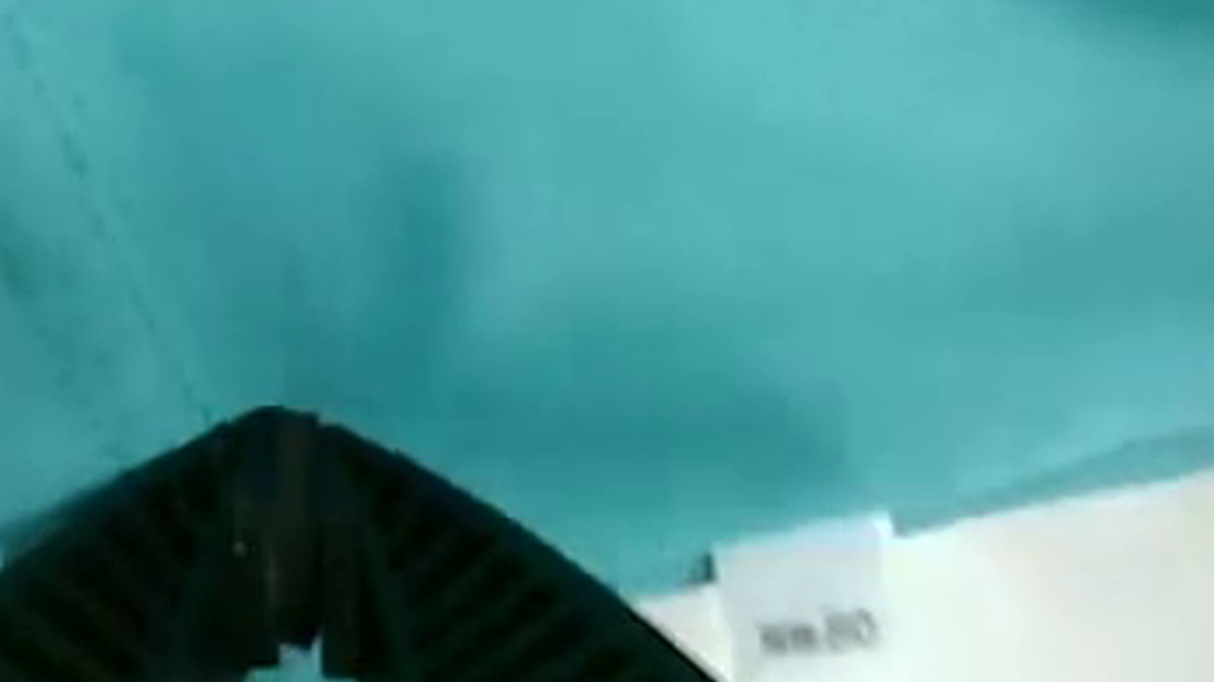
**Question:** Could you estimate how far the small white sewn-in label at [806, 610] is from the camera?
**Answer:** About 0.133 m

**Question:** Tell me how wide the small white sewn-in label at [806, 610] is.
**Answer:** About 0.014 m

